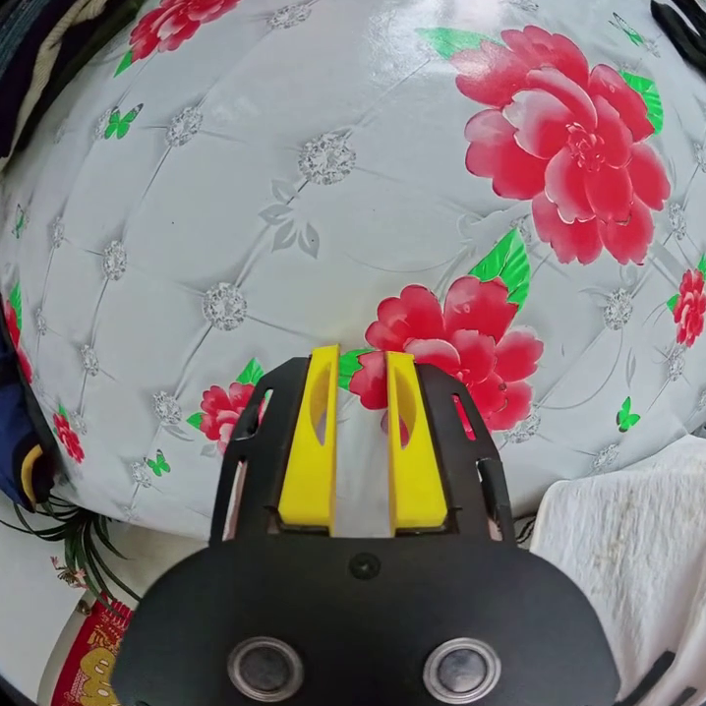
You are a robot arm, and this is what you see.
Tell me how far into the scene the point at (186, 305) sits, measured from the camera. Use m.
The camera is 0.170 metres from the point at (186, 305).
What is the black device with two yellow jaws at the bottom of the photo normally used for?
It is normally used for grasping and holding objects.
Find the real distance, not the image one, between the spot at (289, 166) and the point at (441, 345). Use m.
roughly 0.138 metres
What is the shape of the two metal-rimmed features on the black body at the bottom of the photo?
They are circular in shape.
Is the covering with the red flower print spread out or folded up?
Spread out
